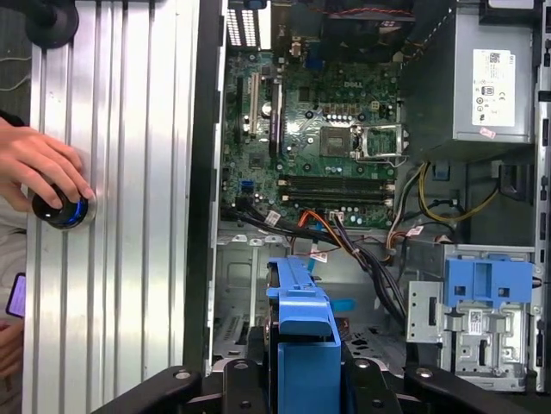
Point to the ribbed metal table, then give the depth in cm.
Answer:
[128,260], 49.7 cm

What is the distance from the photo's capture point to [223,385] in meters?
0.110

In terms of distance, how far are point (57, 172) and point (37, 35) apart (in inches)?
8.88

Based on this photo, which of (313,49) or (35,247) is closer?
(313,49)

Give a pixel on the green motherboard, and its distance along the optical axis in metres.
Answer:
(331, 137), 0.480 metres

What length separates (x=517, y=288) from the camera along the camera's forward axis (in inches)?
12.78

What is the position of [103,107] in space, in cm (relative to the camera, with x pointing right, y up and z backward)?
(-25.1, 15.3, -50.2)

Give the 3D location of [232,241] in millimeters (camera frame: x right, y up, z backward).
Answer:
(-41, -30, -336)

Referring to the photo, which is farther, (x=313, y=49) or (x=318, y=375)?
(x=313, y=49)

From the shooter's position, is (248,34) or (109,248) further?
(109,248)

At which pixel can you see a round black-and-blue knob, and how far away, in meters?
(62, 210), 0.450 meters

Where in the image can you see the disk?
(304, 341)

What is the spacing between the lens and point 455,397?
0.099m

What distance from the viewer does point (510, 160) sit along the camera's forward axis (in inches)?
14.75

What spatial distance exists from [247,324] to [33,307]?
32.2 centimetres

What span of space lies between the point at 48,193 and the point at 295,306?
426mm

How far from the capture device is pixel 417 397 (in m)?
0.110

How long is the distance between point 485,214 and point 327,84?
0.270 m

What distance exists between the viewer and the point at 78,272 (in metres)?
0.496

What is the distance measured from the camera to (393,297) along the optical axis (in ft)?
1.261

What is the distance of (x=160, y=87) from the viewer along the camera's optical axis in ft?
1.653
